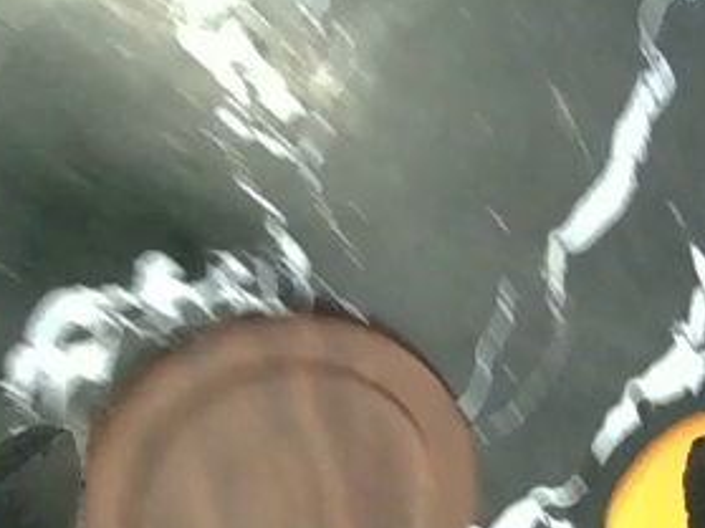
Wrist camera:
closer one (the surface at (x=66, y=458), the surface at (x=72, y=6)): surface at (x=66, y=458)
closer one (the surface at (x=632, y=306), the surface at (x=11, y=64)): surface at (x=11, y=64)
closer one (the surface at (x=89, y=29), the surface at (x=630, y=435)): surface at (x=89, y=29)
the surface at (x=665, y=84) camera range (cm): 26
